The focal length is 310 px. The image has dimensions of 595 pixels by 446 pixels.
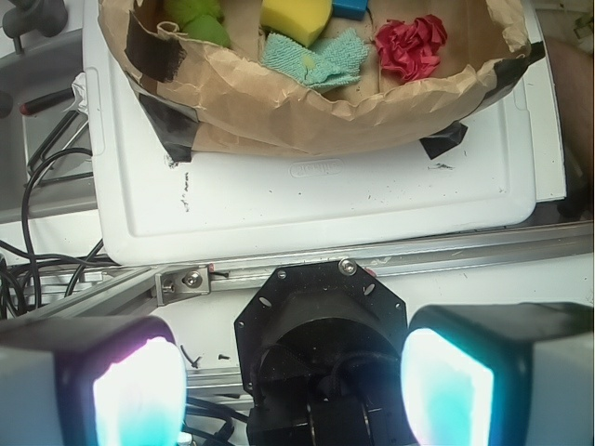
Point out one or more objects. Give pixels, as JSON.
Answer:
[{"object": "metal rail", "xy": [390, 260]}]

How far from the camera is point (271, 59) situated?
0.711ft

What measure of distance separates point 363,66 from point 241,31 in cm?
9.7

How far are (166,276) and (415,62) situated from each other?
0.251 m

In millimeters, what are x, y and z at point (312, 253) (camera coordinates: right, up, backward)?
(25, -22, -257)

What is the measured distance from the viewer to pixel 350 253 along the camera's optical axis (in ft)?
0.843

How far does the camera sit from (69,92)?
0.276 meters

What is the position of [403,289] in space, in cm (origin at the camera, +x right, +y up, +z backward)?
(10.4, -5.3, -25.9)

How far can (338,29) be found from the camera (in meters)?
0.225

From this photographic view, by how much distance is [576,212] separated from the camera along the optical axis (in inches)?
9.85

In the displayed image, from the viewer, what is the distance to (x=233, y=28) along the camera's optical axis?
227 millimetres

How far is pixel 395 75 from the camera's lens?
225 mm

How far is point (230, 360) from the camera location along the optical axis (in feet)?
0.886
